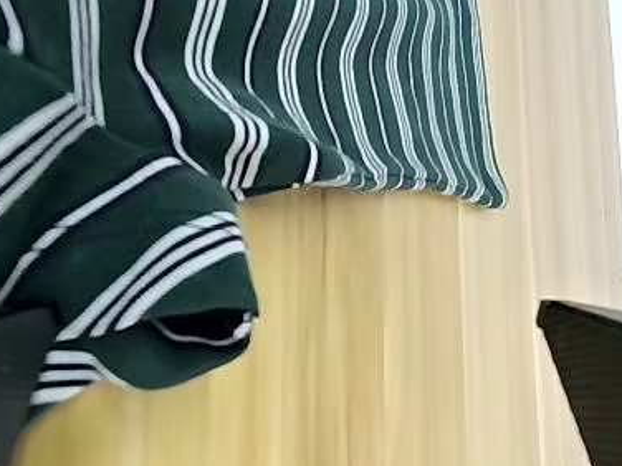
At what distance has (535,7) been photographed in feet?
1.592

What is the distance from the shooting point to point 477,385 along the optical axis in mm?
293

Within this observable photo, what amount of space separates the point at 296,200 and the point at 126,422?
0.308 feet

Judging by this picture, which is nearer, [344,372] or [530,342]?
[344,372]

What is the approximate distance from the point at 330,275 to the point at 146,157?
0.102 meters

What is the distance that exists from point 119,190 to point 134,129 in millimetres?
29

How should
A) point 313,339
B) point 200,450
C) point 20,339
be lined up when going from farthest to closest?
1. point 313,339
2. point 200,450
3. point 20,339

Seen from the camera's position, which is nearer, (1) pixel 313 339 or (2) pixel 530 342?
(1) pixel 313 339

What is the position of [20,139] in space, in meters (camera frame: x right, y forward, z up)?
(-0.050, 0.084, 0.016)

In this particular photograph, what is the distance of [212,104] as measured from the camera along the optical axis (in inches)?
5.32

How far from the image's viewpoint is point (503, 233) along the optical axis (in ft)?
1.175

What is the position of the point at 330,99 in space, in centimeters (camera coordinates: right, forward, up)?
(0.7, 19.6, 5.0)

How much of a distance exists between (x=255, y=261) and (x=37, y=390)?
76mm

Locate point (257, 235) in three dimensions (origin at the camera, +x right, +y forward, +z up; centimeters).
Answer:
(-1.7, 15.4, -0.1)

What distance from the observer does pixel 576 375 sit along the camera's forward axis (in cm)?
9.1

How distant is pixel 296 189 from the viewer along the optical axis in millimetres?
173

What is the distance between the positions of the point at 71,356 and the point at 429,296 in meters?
0.191

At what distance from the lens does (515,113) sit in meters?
0.406

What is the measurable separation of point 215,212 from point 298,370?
0.081m

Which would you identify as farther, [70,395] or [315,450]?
[315,450]

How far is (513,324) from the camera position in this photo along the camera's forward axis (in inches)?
14.22

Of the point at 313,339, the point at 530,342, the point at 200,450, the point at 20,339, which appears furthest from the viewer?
the point at 530,342

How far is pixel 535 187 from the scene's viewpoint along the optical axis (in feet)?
1.442
